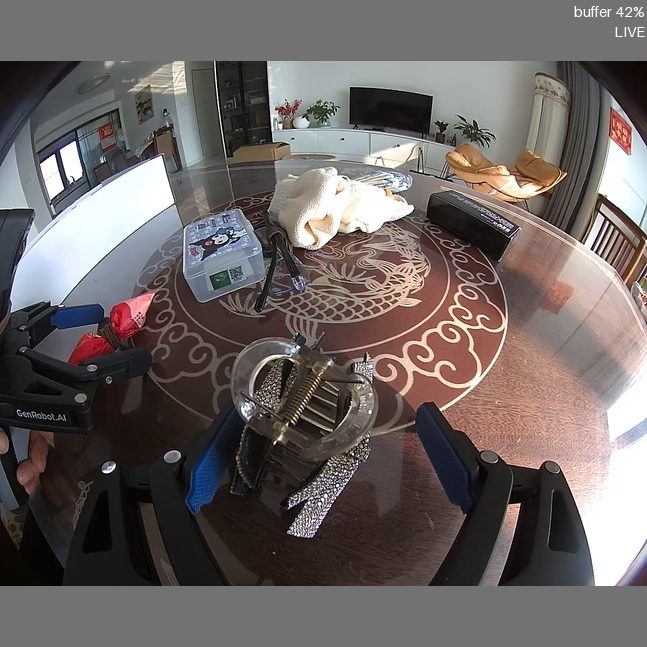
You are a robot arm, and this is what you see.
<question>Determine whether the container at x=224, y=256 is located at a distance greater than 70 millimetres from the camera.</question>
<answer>yes</answer>
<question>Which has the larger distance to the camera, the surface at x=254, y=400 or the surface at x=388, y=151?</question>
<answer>surface at x=388, y=151</answer>
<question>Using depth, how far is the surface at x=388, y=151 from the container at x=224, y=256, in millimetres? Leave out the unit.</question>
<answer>2799</answer>
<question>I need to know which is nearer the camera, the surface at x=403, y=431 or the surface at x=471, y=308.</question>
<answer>surface at x=403, y=431</answer>
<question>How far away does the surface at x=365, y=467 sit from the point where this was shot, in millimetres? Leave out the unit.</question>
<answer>109</answer>
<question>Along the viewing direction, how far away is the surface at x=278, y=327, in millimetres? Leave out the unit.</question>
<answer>162</answer>
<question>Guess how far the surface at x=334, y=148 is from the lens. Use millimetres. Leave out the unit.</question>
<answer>2233</answer>
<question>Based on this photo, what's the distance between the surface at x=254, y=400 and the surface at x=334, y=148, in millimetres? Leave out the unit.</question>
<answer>3065</answer>
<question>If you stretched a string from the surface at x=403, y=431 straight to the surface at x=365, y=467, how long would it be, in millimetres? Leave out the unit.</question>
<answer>28</answer>
